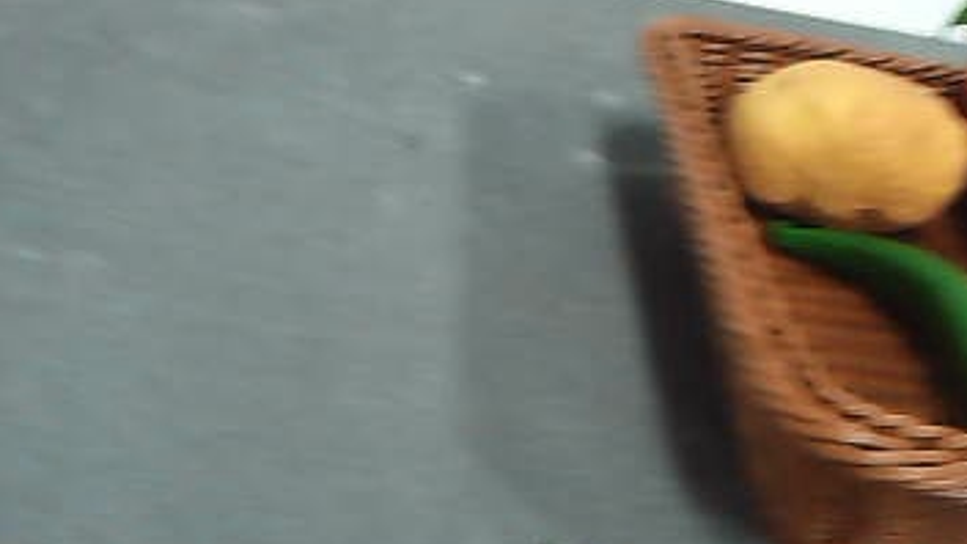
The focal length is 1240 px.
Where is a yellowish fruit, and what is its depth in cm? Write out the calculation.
Position in the image: (836, 144)
Edge pixels: (834, 223), (868, 70)
Size in the image = sqrt((868 - 834)^2 + (223 - 70)^2) = 157 px
Actual size ≈ 5.8 cm
Distance from the camera = focal length * actual size / size in the image = 1240 * 5.8 / 157 = 45.8 cm
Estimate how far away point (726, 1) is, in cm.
76.8
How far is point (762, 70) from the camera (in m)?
0.52
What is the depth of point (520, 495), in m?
0.34
